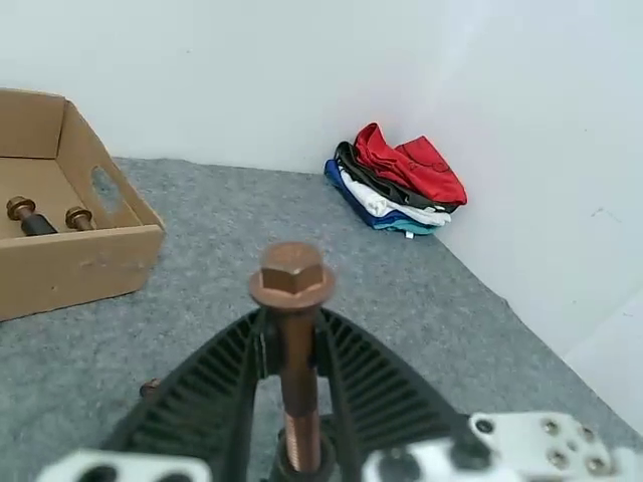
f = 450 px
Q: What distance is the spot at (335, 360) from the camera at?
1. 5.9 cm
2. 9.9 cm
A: 2
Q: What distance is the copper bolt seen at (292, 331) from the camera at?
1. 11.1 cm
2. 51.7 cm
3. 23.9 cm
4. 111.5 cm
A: 1
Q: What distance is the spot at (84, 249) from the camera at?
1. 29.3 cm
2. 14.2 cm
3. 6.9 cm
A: 1
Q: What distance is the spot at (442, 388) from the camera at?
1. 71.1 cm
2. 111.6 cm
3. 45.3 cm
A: 3
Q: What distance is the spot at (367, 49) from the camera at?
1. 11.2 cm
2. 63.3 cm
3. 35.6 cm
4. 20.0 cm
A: 2
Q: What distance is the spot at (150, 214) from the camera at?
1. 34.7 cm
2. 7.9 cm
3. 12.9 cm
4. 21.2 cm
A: 1
